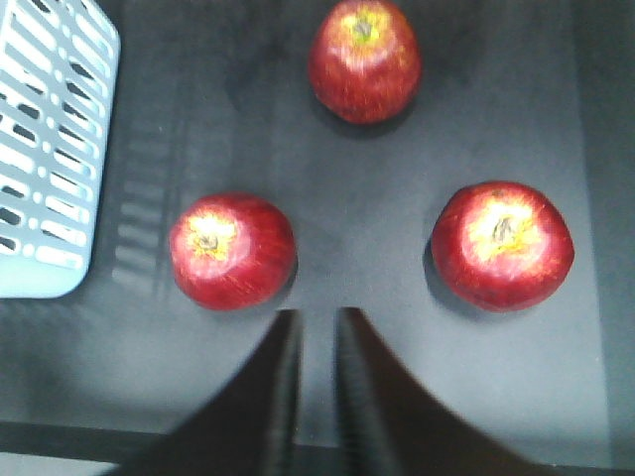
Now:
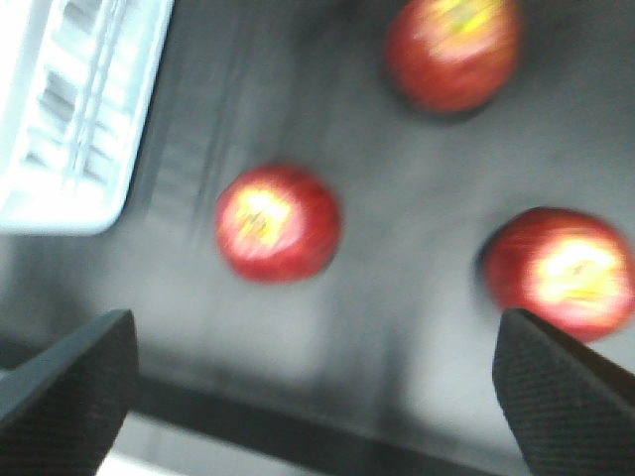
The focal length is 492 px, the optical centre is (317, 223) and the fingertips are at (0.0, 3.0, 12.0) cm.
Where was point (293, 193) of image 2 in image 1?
[236, 212]
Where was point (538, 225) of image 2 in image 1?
[464, 197]
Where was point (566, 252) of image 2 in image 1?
[488, 212]
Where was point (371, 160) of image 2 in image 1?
[316, 178]
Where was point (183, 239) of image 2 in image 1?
[150, 288]
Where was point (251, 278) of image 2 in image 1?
[215, 303]
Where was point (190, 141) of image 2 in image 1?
[145, 195]
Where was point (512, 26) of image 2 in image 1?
[408, 30]
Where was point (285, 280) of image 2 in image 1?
[247, 300]
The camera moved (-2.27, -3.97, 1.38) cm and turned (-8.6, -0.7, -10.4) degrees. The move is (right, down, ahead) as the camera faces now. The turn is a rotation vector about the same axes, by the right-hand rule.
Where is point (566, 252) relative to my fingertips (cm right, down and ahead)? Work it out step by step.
In image 1: (488, 212)
Lens distortion: small
With the camera's turn undone = (488, 212) rotated by (8.6, 0.7, 10.4) degrees = (502, 170)
Disparity in y = 170 - 252 = -82 px
Pixels from centre = 170 - 223 = -53 px
Depth = (focal length * move down - pixels from centre * move ahead) / disparity = (492 * (-3.97) - (-53) * 1.38) / (-82) = (-1953.24 - (-73.14)) / (-82) = -1880.1 / (-82) = 22.9 cm
Right of the camera ~ 11.4 cm
Down from the camera ~ 1.3 cm
From the fingertips = (right, down, depth) - fingertips = (11.4, 1.3, 22.9) - (0.0, 3.0, 12.0) = (11.4, -1.7, 10.9) cm
Between the fingers? no
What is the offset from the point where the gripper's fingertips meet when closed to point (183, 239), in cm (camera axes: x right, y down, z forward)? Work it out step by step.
In image 1: (150, 288)
Lens distortion: small
With the camera's turn undone = (150, 288) rotated by (8.6, 0.7, 10.4) degrees = (155, 184)
Disparity in y = 184 - 239 = -55 px
Pixels from centre = 184 - 223 = -39 px
Depth = (focal length * move down - pixels from centre * move ahead) / disparity = (492 * (-3.97) - (-39) * 1.38) / (-55) = (-1953.24 - (-53.82)) / (-55) = -1899.42 / (-55) = 34.5 cm
Right of the camera = (x - centre x) * depth / focal length = (183 - 317) * 34.5 / 492 = -9.4 cm
Down from the camera = (y - centre y) * depth / focal length = (239 - 223) * 34.5 / 492 = 1.1 cm
From the fingertips = (right, down, depth) - fingertips = (-9.4, 1.1, 34.5) - (0.0, 3.0, 12.0) = (-9.4, -1.9, 22.5) cm
Between the fingers? no
